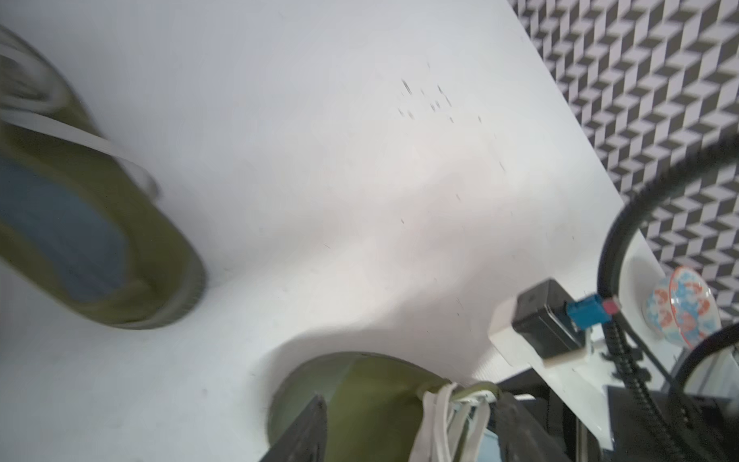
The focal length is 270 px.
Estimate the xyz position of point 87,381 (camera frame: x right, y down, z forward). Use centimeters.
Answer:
(-20.1, 10.1, 20.6)

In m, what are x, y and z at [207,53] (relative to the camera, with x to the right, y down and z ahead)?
(-0.170, -0.174, 0.310)

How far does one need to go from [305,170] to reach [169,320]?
0.17 metres

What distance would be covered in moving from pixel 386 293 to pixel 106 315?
0.20 meters

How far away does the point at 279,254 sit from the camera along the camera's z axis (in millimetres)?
264

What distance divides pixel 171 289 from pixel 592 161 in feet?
1.99

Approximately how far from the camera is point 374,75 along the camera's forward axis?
366mm

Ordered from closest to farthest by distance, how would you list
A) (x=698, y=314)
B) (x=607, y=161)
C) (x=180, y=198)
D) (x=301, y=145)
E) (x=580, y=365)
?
(x=580, y=365)
(x=180, y=198)
(x=301, y=145)
(x=698, y=314)
(x=607, y=161)

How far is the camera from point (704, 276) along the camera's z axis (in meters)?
0.43

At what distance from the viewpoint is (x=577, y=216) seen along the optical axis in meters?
0.40

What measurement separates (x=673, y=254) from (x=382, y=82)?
587mm

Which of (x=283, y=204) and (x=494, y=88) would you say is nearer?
(x=283, y=204)

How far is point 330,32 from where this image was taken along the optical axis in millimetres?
367

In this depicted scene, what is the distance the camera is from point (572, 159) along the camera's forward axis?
43.8 centimetres

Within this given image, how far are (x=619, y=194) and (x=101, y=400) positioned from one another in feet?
2.46

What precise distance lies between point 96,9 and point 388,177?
1.035 ft

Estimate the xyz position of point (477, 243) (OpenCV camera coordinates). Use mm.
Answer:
(135, 16, 325)

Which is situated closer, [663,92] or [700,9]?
[700,9]

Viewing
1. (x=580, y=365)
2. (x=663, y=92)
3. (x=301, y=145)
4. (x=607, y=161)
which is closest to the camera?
(x=580, y=365)

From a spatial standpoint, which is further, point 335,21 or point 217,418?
point 335,21

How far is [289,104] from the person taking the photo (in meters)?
0.32

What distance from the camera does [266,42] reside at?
335 millimetres

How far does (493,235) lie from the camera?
13.20 inches
